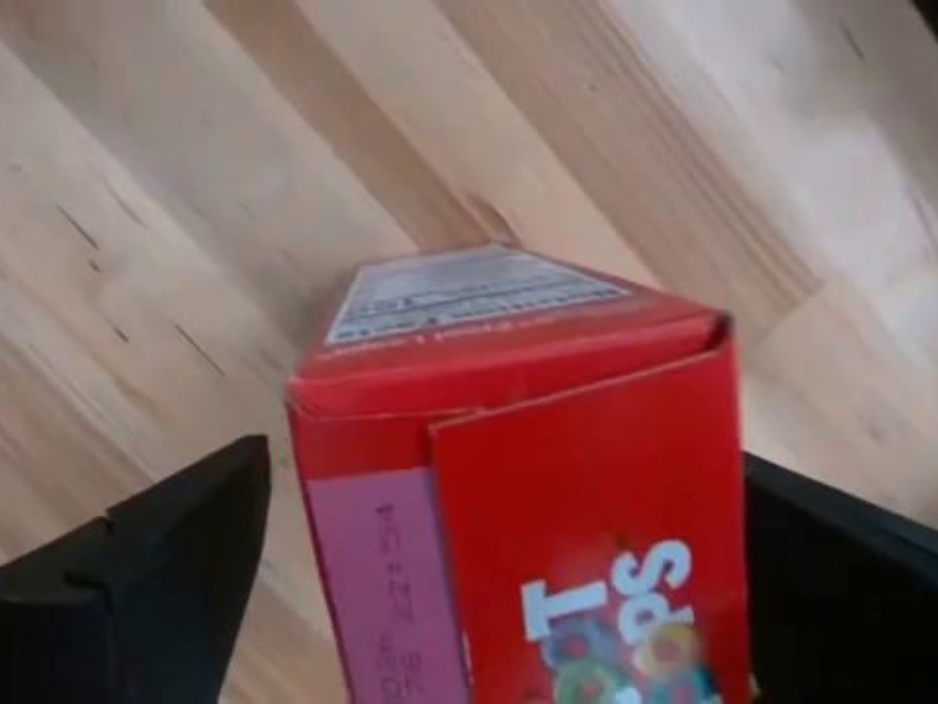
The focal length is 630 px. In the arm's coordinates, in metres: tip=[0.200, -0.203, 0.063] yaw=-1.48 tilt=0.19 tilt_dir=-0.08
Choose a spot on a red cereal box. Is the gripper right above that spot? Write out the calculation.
Red cereal box: at (514, 390)
Spot straight below the gripper: (486, 459)
Gap right in the picture ≈ -0.004 m
Gap up in the picture ≈ 0.023 m
Picture right, in the arm's axes = (cos(yaw), sin(yaw)) = (cos(-1.48), sin(-1.48)) = (0.091, -0.996)
Picture up, in the arm's axes = (-sin(yaw), cos(yaw)) = (0.996, 0.091)
Move = gap right × picture right + gap up × picture up = -0.004 × (0.091, -0.996) + 0.023 × (0.996, 0.091) = (0.023, 0.006) m
Goal = tip + move = (0.200, -0.203) + (0.023, 0.006) = (0.223, -0.197) m
Distance to move = √(0.023² + 0.006²) = 0.024 m
Lined up (within 0.02 m)? 0.024 ≥ 0.02, so no
